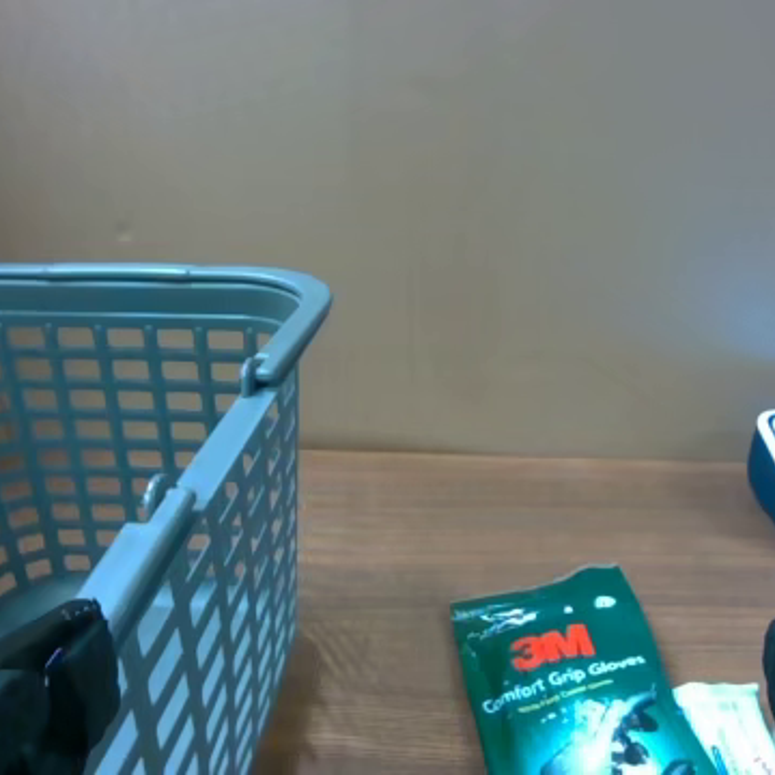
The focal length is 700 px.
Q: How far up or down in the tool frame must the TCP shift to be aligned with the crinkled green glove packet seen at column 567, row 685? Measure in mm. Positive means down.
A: 303
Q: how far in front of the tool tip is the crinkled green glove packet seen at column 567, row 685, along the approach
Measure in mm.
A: 253
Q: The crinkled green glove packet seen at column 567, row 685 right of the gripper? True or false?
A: True.
